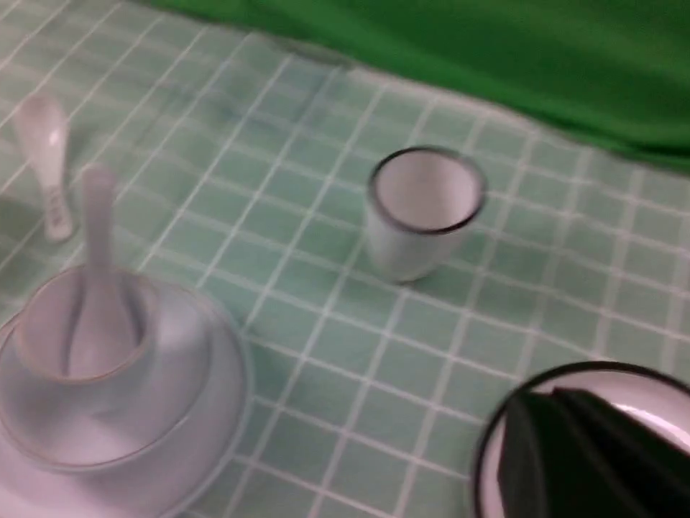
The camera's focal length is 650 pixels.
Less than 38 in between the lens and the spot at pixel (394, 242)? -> Yes
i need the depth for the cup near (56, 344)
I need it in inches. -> 13.9 in.
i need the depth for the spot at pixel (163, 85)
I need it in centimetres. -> 59.7 cm.
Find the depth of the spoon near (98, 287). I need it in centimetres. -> The depth is 37.2 cm.
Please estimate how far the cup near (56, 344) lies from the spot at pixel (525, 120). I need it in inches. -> It comes to 17.7 in.
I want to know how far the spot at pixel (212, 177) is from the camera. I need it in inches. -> Estimated at 21.3 in.
